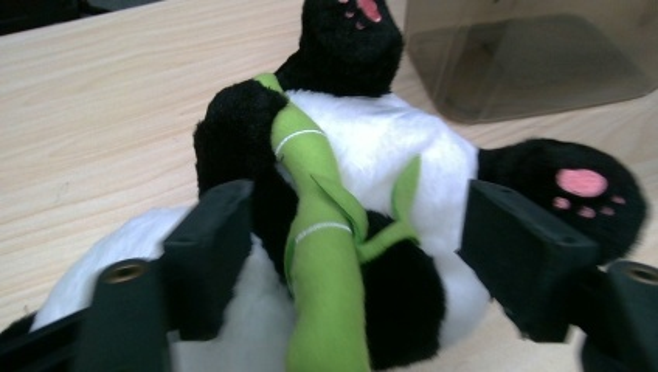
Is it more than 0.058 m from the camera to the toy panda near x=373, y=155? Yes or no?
yes

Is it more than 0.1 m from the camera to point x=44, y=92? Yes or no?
yes

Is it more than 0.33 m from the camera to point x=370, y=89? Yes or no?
no

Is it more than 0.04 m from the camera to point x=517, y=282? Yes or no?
yes

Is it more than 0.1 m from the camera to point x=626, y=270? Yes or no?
no

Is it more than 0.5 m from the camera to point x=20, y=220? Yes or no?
no

